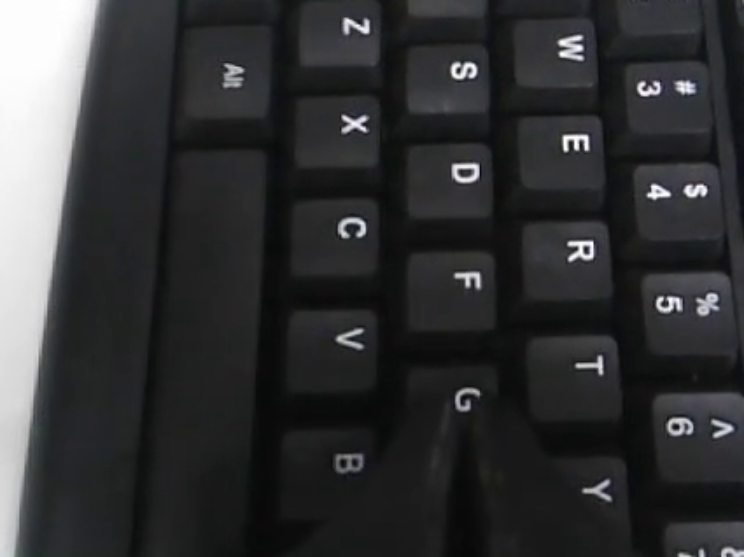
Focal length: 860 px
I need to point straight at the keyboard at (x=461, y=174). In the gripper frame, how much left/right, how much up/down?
Right by 0.001 m, up by 0.037 m.
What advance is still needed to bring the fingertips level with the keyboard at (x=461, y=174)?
0.041 m.
